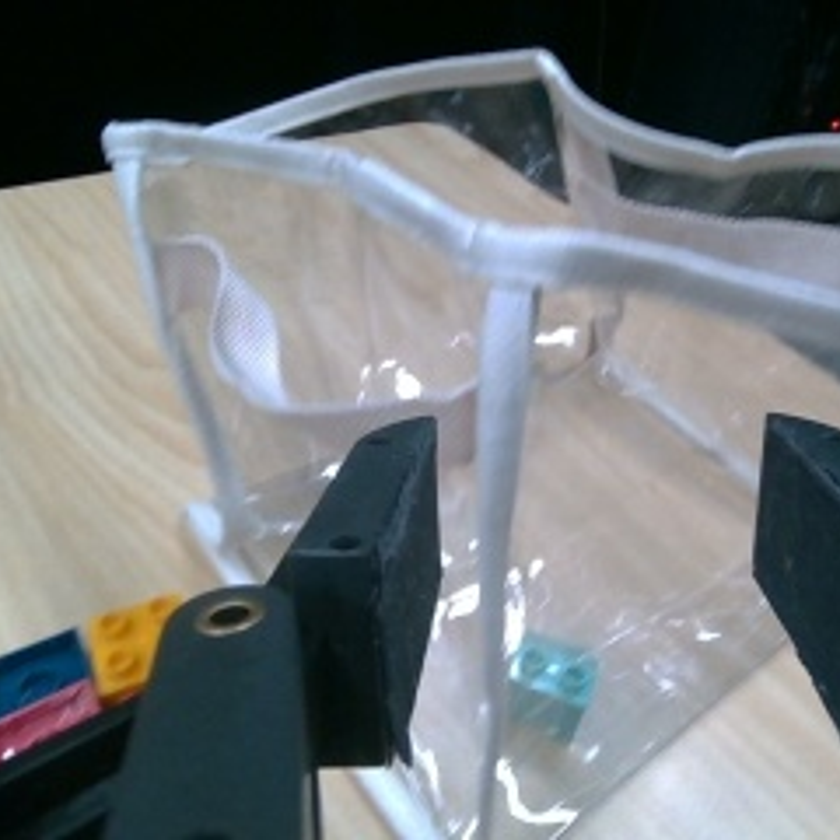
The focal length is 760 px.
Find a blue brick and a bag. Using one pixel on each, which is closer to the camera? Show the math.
Blue brick: at (47, 666), depth ≈ 25.9 cm
Bag: at (439, 246), depth ≈ 15.8 cm
Depths: 15.8 < 25.9
Closer to the camera: bag
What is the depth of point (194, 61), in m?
1.290
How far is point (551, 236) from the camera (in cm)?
14.3
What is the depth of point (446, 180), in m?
0.599
